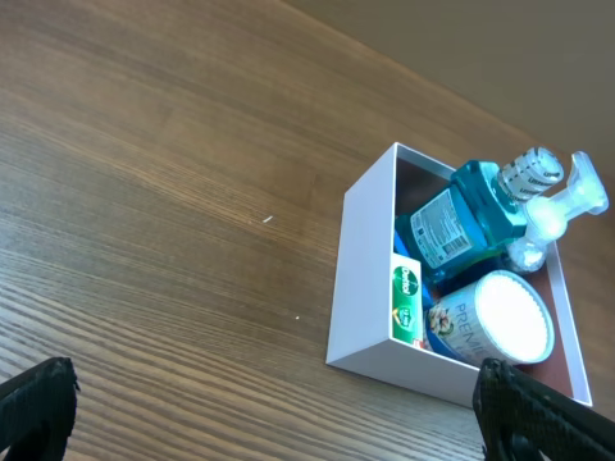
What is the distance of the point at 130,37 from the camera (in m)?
0.431

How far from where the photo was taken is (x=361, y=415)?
35.0 centimetres

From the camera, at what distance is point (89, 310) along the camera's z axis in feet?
0.956

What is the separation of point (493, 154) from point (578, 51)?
6.62 inches

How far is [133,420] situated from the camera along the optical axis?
27.3 centimetres

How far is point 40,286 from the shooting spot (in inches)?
11.19

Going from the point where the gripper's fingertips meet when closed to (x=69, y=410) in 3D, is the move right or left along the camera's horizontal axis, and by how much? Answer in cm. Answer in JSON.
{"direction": "left", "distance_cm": 4.6}

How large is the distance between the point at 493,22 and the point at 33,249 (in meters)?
0.610

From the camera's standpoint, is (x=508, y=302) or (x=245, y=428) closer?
(x=245, y=428)

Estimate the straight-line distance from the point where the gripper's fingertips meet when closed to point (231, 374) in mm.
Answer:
240

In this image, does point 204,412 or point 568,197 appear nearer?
point 204,412

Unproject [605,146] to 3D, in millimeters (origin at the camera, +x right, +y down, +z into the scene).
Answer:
(486, -137, 713)

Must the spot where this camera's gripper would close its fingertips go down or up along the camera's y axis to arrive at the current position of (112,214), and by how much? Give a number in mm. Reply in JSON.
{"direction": "up", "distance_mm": 47}

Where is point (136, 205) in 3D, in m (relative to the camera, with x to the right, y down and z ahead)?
(-0.147, -0.021, 0.346)

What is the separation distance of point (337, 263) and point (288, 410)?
0.474 ft

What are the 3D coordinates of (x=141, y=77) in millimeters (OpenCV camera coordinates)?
(-170, -157, 413)

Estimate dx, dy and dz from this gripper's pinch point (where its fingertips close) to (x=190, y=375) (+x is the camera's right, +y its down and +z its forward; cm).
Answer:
(-7.9, 7.4, 20.8)

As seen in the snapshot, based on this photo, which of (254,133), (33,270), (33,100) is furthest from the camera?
(254,133)

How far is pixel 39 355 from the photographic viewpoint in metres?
0.265

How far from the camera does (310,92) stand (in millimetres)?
517

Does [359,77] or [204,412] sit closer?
[204,412]

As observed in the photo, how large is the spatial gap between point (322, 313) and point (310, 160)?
0.173m

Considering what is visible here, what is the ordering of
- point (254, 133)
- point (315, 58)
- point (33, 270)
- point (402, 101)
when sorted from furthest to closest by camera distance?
point (402, 101) > point (315, 58) > point (254, 133) > point (33, 270)

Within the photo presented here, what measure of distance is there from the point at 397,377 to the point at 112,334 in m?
0.231

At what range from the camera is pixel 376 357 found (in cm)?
32.2

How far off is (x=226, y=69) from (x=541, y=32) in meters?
0.429

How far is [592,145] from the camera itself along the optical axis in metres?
0.717
